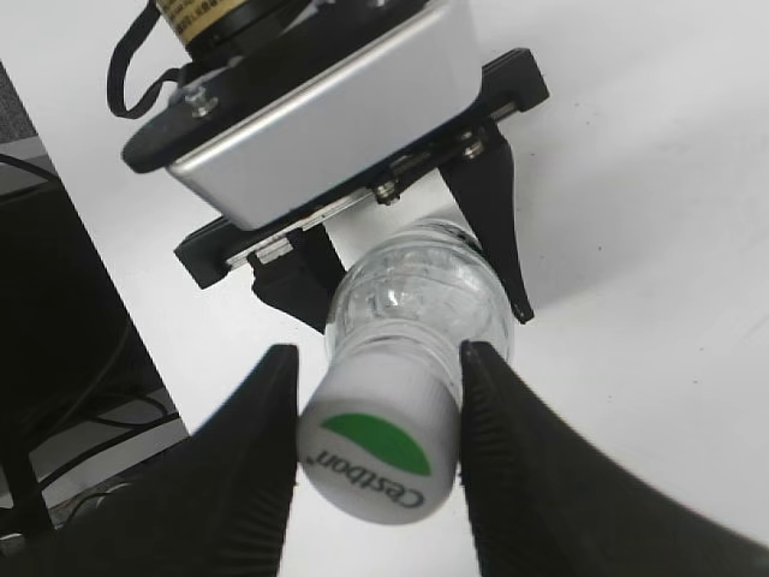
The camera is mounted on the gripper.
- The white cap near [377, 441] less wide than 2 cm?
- No
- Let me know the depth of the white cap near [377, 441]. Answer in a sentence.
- The white cap near [377, 441] sits 4.3 in from the camera.
